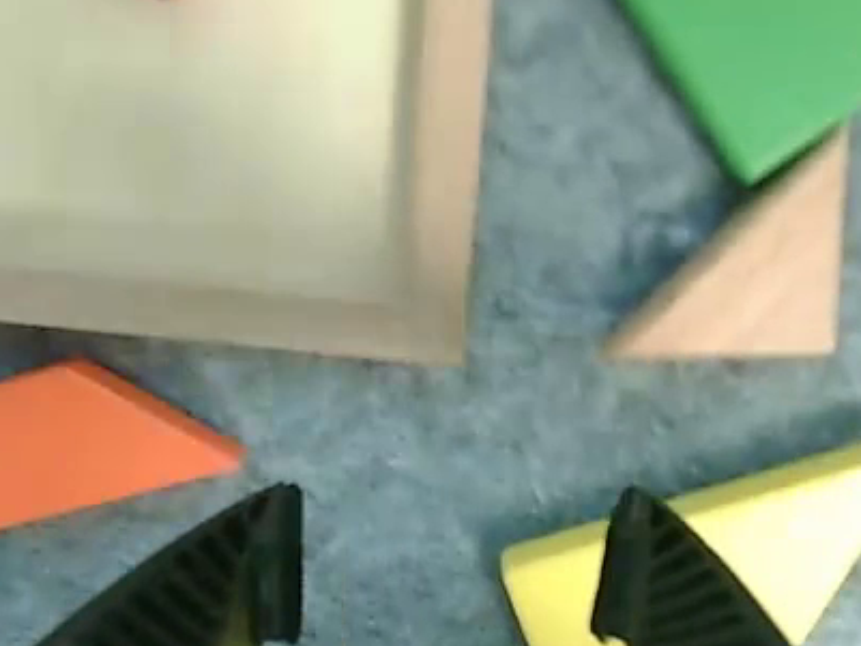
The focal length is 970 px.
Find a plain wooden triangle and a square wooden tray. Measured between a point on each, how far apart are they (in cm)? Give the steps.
Plain wooden triangle: pixel (759, 295), depth ≈ 14.7 cm
Square wooden tray: pixel (9, 138), depth ≈ 16.3 cm
Difference in the image plane ≈ 12.2 cm
Depth difference = 16.3 - 14.7 = 1.6 cm
Total distance = √(difference in the image plane² + depth difference²) = √(12.2² + 1.6²) = 12.3 cm
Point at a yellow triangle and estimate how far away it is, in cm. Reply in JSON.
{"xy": [793, 526], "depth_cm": 15.5}
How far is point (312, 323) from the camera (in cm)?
15.8
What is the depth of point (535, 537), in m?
0.171
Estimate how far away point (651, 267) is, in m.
0.157
